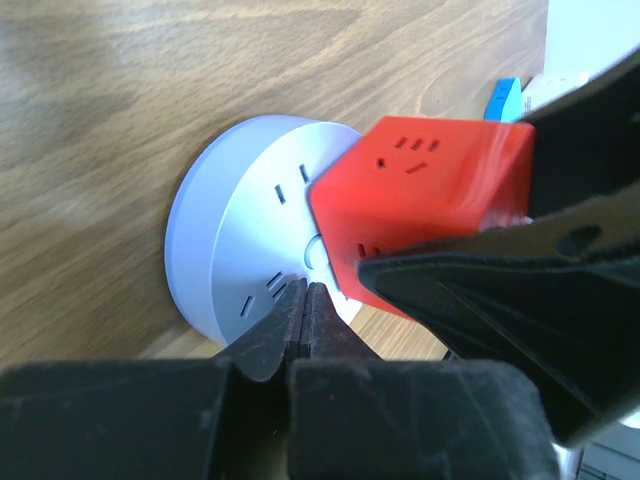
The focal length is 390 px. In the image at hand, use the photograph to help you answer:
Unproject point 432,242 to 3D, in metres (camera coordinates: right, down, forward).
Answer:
(0.032, -0.001, 0.114)

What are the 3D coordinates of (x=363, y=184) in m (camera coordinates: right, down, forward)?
(0.014, -0.020, 0.131)

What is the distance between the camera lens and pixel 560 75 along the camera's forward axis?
1.503 feet

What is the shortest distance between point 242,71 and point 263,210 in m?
0.060

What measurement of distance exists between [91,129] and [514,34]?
0.433 metres

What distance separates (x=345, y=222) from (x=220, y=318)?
2.09 inches

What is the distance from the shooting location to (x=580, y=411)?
0.096 meters

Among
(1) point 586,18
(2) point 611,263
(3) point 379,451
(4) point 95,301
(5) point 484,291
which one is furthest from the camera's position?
(1) point 586,18

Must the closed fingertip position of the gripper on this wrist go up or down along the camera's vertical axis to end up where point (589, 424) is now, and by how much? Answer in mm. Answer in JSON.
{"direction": "down", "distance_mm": 27}

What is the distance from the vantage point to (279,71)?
165 mm

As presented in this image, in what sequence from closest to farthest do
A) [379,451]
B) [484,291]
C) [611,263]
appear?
[379,451]
[611,263]
[484,291]

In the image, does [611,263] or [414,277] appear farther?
[414,277]

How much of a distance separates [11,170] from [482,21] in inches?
14.06

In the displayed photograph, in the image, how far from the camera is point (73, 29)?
4.17 inches

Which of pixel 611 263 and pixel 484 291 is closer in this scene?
pixel 611 263

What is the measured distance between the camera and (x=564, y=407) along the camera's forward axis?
10.0 cm

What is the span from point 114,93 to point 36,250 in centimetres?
5.1

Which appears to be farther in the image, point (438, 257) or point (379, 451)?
point (438, 257)

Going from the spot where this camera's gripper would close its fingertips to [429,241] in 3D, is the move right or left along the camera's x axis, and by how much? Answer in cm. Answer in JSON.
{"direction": "right", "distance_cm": 3.7}

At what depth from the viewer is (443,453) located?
0.096 feet

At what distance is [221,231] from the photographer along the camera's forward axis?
0.397 feet

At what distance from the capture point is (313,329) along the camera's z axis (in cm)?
9.5

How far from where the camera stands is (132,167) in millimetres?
125

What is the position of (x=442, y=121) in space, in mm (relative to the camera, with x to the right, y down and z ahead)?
(45, -47, 147)

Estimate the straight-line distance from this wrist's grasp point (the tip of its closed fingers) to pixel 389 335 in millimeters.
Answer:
163

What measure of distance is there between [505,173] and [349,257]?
0.202 feet

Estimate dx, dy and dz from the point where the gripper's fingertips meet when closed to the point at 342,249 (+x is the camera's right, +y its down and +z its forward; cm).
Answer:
(1.3, -1.5, 0.0)
